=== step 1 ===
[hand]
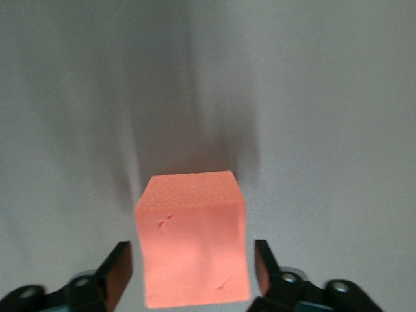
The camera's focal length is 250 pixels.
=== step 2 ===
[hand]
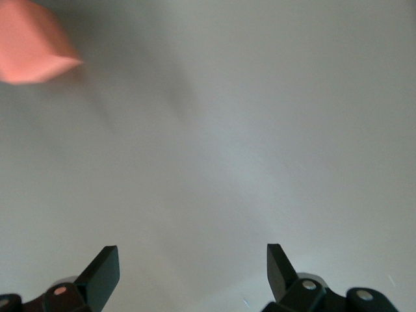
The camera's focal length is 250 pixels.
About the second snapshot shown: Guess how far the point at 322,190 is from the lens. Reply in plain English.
The point at 322,190 has a depth from the camera of 0.407 m.
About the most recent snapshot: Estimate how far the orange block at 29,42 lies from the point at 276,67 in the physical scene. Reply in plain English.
The estimated distance from the orange block at 29,42 to the point at 276,67 is 0.279 m.
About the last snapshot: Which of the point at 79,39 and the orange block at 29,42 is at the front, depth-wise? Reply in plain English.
Between the point at 79,39 and the orange block at 29,42, the one more in the foreground is the orange block at 29,42.
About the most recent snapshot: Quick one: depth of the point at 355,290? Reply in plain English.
In camera coordinates, the point at 355,290 has a depth of 0.099 m.
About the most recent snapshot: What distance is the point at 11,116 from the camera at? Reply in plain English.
Judging by eye, the point at 11,116 is 0.325 m from the camera.
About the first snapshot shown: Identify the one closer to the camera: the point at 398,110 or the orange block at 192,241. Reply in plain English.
In the comparison between the point at 398,110 and the orange block at 192,241, the closer to the camera is the orange block at 192,241.
